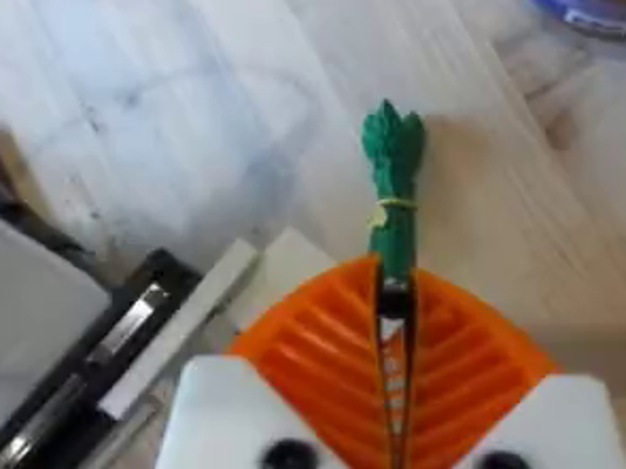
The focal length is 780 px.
**Question:** What's the distance to the vegetable located at (393, 155) from the camera position in centimeters?
**Answer:** 42.6 cm

**Question:** From this vantage point, how far off is pixel (578, 313) in centimeters?
**Answer:** 41.5 cm

**Question:** How far into the scene is pixel (283, 329), counting from the camera in centimeters?
**Answer:** 17.4 cm

